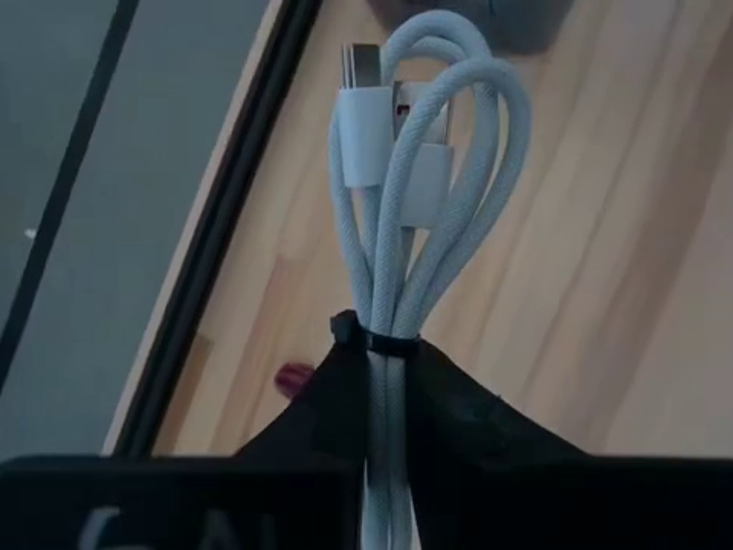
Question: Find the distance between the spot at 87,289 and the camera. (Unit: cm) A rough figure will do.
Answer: Approx. 141 centimetres.

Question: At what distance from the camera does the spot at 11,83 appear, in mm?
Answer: Approx. 1535 millimetres.

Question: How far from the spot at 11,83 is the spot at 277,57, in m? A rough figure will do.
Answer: Approx. 1.68 metres.

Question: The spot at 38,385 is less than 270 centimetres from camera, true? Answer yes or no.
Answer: Yes.

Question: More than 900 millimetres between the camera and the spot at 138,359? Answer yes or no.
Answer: No.

